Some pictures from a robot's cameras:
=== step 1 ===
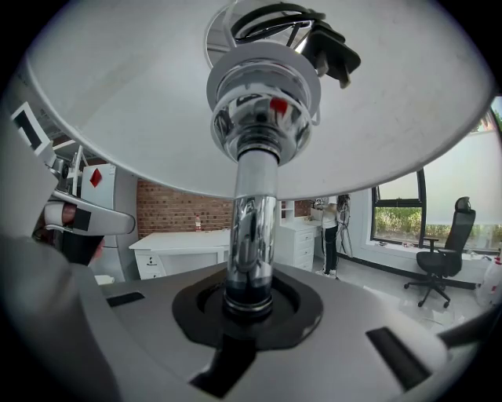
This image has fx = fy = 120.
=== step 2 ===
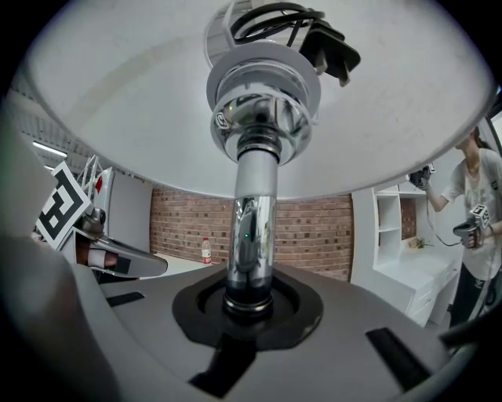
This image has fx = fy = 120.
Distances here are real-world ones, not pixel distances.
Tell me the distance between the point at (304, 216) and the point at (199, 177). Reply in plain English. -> The distance from the point at (304, 216) to the point at (199, 177) is 0.96 m.
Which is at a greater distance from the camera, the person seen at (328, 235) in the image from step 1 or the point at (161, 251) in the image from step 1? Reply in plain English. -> Of the two, the person seen at (328, 235) in the image from step 1 and the point at (161, 251) in the image from step 1, the farther is the person seen at (328, 235) in the image from step 1.
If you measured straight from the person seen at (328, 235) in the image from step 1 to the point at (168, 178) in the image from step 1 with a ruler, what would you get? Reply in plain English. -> The direct distance between the person seen at (328, 235) in the image from step 1 and the point at (168, 178) in the image from step 1 works out to 1.69 m.
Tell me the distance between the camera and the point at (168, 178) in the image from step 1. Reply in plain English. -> The point at (168, 178) in the image from step 1 appears at a camera distance of 0.11 m.
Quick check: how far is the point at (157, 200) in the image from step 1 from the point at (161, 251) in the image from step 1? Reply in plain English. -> The point at (157, 200) in the image from step 1 and the point at (161, 251) in the image from step 1 sit about 1.24 m from each other.
